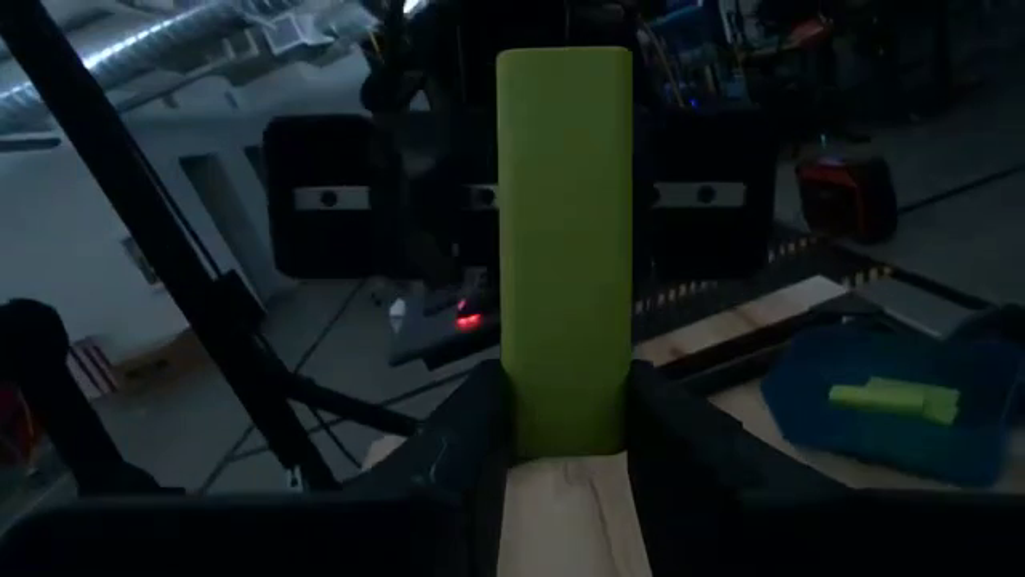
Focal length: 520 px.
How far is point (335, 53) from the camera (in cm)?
551.9
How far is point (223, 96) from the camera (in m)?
5.39
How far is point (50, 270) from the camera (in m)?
4.49
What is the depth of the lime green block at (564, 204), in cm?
9.3
